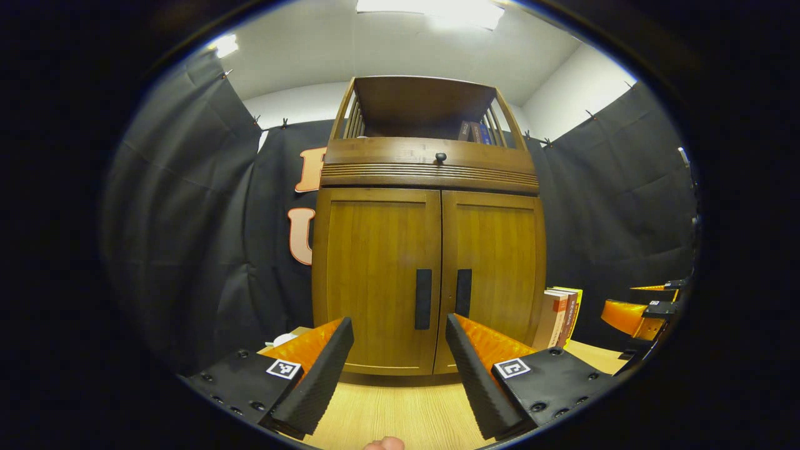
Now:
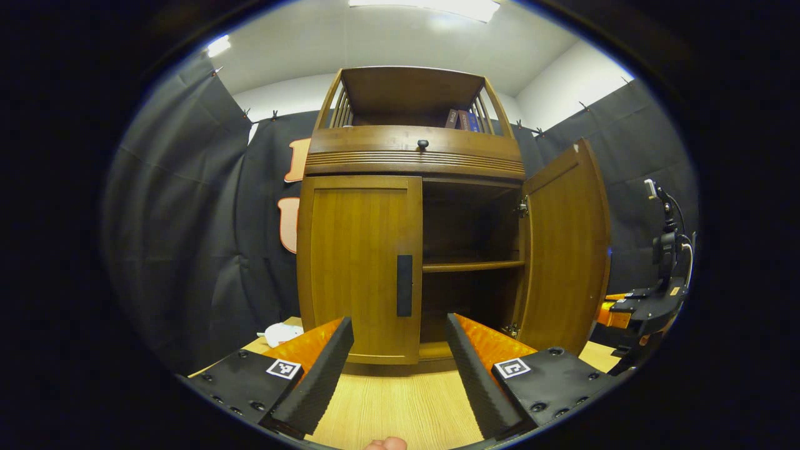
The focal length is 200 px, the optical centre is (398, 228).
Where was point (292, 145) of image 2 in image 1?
[303, 154]
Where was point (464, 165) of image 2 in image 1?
[481, 179]
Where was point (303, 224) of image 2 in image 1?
[319, 236]
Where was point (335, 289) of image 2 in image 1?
[351, 302]
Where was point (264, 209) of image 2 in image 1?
[273, 218]
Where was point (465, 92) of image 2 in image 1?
[477, 103]
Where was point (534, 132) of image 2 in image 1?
[542, 143]
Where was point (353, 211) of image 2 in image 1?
[371, 224]
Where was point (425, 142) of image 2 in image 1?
[443, 155]
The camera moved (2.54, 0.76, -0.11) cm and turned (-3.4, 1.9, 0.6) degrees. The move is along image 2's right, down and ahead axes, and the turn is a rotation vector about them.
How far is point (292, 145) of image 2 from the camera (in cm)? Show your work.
Same point in image 1: (303, 154)
Lens distortion: too large to triangulate
Estimated depth ≈ 98.0 cm
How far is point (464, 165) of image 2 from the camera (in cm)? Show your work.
Same point in image 1: (481, 179)
Lens distortion: too large to triangulate
Estimated depth ≈ 43.9 cm
